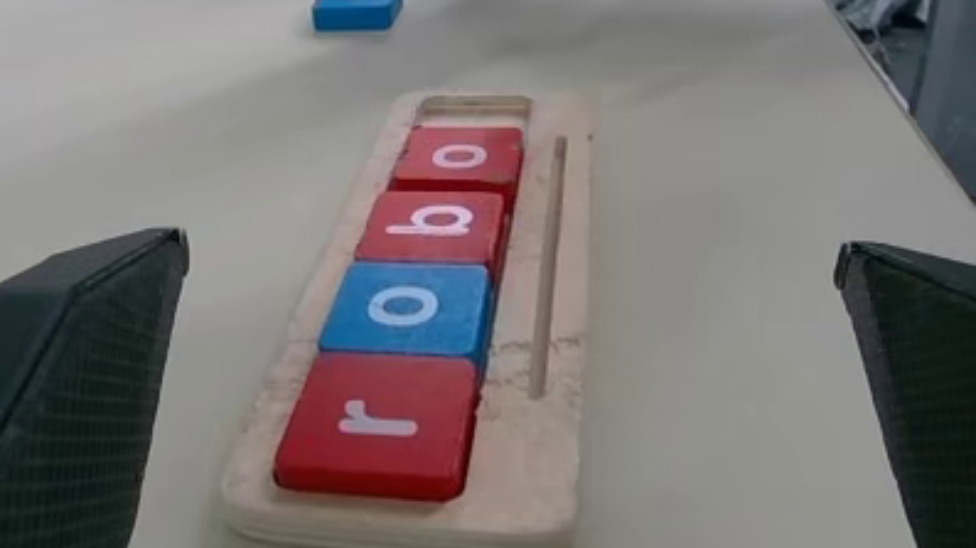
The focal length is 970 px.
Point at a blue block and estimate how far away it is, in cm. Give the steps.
Position in the image: (392, 308)
Endpoints: (336, 303), (490, 315)
Size in pixels = √((490 - 336)² + (315 - 303)²) = 154 px
Real size ≈ 3.0 cm
Depth = focal length · real size / size in pixels = 970 · 3.0 / 154 = 18.9 cm
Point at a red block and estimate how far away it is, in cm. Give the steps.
Position in the image: (382, 423)
Endpoints: (292, 419), (473, 432)
Size in pixels = √((473 - 292)² + (432 - 419)²) = 181 px
Real size ≈ 3.1 cm
Depth = focal length · real size / size in pixels = 970 · 3.1 / 181 = 16.6 cm
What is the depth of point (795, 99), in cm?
28.9
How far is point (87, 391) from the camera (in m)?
0.074
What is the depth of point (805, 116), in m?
0.279
